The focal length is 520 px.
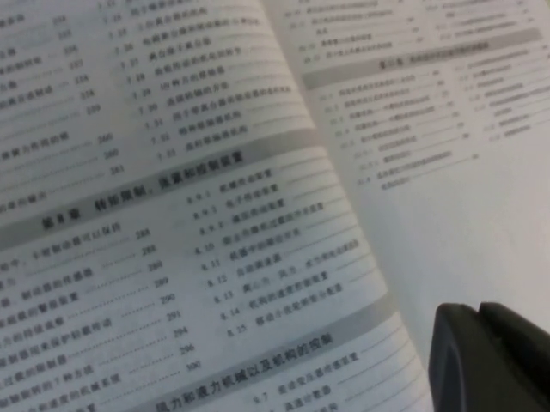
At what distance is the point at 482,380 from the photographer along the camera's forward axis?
8.0cm

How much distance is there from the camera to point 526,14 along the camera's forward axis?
0.904 ft

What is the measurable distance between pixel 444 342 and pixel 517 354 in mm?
15

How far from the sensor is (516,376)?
0.08 metres

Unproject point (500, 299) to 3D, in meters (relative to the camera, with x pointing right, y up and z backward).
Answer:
(0.096, -0.036, -0.219)

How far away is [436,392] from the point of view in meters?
0.11

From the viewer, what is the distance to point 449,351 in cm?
9.8

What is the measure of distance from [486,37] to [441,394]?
20.9cm

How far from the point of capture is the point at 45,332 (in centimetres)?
15.5

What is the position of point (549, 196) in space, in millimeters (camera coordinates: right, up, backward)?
(130, 8, -245)

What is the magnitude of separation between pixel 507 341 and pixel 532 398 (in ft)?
0.07

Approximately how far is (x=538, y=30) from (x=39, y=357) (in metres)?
0.28

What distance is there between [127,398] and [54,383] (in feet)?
0.07

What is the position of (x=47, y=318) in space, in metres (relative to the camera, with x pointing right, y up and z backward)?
(-0.067, -0.031, -0.156)

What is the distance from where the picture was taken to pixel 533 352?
89 millimetres

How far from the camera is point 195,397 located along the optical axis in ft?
0.53

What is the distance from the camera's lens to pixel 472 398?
75mm

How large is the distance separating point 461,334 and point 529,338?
0.01 meters
